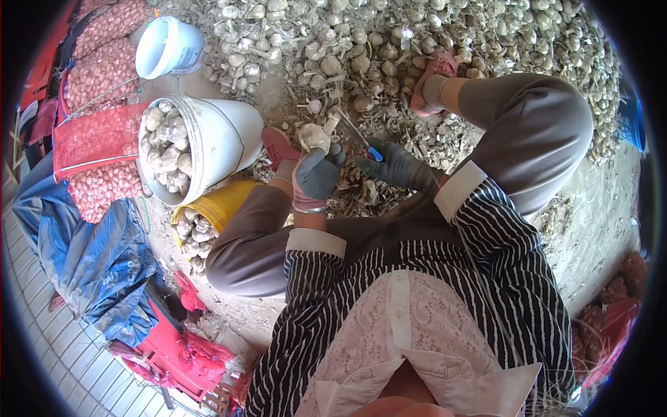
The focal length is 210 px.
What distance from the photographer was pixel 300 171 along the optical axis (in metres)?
0.369

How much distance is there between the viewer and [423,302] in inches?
8.39

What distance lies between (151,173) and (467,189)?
2.598ft

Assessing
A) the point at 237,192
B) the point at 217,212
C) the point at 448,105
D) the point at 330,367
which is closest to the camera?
the point at 330,367

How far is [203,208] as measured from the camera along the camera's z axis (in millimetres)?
509

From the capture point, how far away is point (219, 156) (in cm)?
48.9

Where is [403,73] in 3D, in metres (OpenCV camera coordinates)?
(0.215, -0.388, 0.506)

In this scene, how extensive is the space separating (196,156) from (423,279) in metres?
0.499

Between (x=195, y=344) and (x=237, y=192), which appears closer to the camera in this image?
(x=237, y=192)

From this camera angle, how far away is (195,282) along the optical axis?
128.9 centimetres

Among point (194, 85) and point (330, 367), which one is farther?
point (194, 85)

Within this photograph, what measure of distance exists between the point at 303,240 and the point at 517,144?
40.8cm

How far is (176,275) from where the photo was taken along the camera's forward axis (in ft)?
4.250

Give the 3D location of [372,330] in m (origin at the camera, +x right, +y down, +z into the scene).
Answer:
(0.050, 0.143, 0.214)

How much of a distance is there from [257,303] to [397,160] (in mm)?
1193

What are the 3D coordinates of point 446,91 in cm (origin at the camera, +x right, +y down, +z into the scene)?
(26.9, -26.3, 38.4)

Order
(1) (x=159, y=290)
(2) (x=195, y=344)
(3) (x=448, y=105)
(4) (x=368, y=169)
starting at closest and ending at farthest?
(4) (x=368, y=169) < (3) (x=448, y=105) < (2) (x=195, y=344) < (1) (x=159, y=290)

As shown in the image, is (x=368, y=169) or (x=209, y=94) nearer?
(x=368, y=169)

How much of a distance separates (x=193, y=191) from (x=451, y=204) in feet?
1.796

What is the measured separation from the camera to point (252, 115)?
623mm

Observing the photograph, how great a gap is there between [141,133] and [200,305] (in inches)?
56.54

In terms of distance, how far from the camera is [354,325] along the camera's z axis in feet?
0.737

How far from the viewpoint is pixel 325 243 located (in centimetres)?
39.9
